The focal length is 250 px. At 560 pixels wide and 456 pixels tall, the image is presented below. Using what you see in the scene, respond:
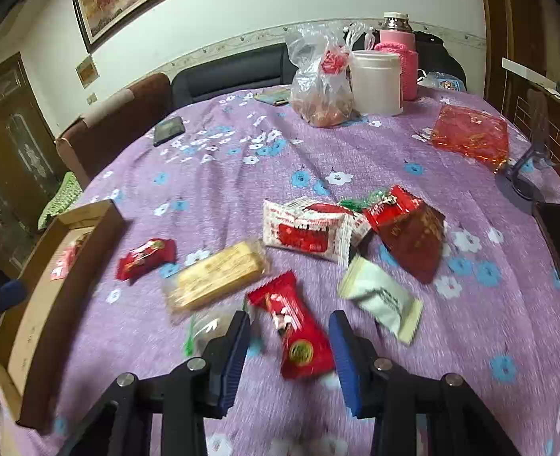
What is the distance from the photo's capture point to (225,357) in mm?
77

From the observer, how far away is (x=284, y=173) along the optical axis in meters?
0.261

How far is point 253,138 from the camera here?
0.352m

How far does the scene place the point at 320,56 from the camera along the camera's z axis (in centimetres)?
30.5

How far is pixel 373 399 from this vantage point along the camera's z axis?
0.057 meters

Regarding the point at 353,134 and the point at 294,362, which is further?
the point at 353,134

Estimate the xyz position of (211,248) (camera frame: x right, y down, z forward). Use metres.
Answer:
(-0.061, 0.018, 0.211)

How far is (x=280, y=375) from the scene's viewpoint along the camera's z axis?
0.412ft

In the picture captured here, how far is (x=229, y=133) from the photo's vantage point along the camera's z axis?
40.2 cm

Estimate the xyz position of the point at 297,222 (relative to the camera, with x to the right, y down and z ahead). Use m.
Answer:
(0.012, -0.004, 0.170)

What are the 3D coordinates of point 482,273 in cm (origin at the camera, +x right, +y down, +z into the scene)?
(15.2, 2.9, 13.5)

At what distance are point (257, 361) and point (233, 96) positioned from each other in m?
0.649

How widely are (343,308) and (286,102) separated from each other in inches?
17.22

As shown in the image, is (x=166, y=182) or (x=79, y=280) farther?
(x=166, y=182)

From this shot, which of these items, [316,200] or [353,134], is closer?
[316,200]

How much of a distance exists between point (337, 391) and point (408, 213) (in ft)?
0.411

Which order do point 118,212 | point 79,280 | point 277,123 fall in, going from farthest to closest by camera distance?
point 277,123, point 118,212, point 79,280

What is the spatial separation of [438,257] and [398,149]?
162 mm

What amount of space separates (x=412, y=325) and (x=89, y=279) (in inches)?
12.55

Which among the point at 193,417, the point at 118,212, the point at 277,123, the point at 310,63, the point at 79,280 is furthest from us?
the point at 277,123

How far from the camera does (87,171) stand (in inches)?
41.44

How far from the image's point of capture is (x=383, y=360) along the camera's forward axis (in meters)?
0.071

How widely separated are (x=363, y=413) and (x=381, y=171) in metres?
0.229
